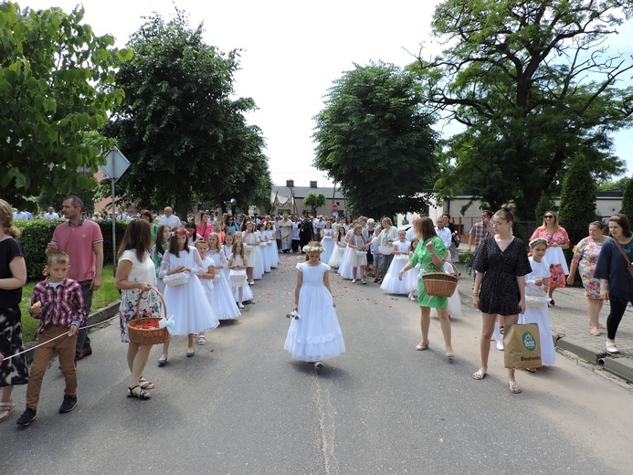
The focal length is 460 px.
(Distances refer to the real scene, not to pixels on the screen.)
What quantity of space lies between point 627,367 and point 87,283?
693 cm

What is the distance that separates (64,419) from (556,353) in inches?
254

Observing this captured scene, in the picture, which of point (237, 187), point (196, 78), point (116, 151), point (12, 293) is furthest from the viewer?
point (237, 187)

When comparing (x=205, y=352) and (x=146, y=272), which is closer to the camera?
(x=146, y=272)

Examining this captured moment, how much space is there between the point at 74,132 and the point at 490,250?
208 inches

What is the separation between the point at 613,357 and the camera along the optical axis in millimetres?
6176

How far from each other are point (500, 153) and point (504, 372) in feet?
55.3

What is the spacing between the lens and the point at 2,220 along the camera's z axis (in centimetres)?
414

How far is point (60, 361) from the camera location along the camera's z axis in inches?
178

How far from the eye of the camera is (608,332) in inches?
256

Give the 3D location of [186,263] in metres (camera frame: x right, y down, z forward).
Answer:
(-1.86, 0.37, 6.67)

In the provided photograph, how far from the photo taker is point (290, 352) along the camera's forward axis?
19.8 feet

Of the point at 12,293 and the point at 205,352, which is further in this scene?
the point at 205,352

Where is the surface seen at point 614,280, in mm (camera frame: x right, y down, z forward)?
(4138, 603, 6445)

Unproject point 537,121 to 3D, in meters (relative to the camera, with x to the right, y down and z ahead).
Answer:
(9.34, -4.92, 19.59)

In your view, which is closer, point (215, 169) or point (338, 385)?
point (338, 385)

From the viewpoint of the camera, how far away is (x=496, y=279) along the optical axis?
5.36m

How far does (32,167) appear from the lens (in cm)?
587

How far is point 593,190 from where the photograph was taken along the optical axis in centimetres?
1413

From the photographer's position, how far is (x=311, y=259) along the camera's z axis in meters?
6.14

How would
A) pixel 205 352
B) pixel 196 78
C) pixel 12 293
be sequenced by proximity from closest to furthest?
pixel 12 293 < pixel 205 352 < pixel 196 78

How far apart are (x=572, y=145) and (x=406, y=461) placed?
1951 centimetres

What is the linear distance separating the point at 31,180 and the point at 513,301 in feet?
20.0
